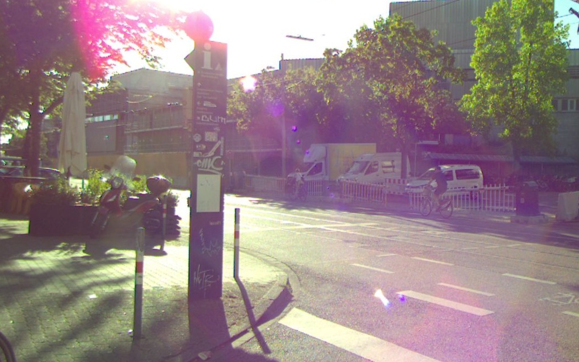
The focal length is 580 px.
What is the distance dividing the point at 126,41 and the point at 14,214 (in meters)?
10.4

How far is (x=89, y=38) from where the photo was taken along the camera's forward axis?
22.9 m

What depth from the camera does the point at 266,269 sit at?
857cm

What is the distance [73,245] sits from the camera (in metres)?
10.1

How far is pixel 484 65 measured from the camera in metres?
44.2

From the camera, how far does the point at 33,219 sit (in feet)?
37.8

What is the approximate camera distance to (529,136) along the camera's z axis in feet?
141

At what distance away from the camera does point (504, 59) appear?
4271 centimetres

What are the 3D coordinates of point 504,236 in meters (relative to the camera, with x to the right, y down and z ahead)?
(5.04, 1.25, 13.26)

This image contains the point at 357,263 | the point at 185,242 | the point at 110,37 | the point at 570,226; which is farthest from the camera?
the point at 110,37

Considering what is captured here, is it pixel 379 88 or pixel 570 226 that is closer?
pixel 570 226

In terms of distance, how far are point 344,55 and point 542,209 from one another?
1515cm

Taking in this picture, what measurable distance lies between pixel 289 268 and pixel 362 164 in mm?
26683

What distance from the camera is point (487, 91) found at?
143 feet

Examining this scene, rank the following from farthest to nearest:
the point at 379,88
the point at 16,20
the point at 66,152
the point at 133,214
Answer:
the point at 379,88, the point at 16,20, the point at 66,152, the point at 133,214

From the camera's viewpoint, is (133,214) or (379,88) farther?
(379,88)

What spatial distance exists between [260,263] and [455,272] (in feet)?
10.3

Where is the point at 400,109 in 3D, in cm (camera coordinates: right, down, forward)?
(628, -384, 3213)

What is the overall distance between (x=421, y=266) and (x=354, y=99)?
75.9ft

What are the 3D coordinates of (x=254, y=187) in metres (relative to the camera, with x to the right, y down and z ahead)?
(-2.51, 0.42, 42.02)

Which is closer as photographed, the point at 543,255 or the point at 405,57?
the point at 543,255

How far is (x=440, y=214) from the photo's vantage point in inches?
789

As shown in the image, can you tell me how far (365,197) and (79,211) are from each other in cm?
2031
